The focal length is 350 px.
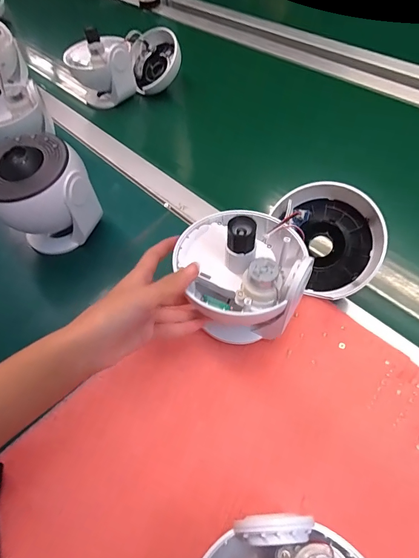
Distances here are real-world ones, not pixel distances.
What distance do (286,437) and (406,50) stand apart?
1724 millimetres

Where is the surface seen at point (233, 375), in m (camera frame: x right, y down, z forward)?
(0.023, 0.092, 0.330)

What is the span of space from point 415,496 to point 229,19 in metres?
1.05

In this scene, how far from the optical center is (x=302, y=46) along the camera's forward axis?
2.530 ft

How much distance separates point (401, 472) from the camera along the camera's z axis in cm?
27.3

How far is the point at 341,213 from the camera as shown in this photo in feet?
1.21

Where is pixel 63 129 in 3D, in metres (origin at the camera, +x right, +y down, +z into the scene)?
(-0.245, -0.251, 0.583)

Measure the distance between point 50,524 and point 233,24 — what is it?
1.07 meters

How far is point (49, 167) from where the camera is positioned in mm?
378

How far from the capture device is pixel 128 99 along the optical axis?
657 millimetres

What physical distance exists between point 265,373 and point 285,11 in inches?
71.80

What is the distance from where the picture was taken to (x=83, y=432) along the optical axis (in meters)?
0.31

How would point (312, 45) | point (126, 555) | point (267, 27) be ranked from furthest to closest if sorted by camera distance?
point (267, 27)
point (312, 45)
point (126, 555)

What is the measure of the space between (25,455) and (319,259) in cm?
33.5

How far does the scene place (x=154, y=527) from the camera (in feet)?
0.89

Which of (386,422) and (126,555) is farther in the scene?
(386,422)

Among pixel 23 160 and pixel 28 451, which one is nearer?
pixel 28 451

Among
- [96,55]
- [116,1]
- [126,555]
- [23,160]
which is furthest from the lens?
[116,1]

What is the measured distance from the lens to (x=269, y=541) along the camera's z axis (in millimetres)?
184

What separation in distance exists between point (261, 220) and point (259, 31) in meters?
0.76

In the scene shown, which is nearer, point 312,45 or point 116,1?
point 312,45

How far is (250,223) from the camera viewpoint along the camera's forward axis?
28.3cm

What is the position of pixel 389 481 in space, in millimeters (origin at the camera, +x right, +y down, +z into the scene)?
(140, 158, 270)
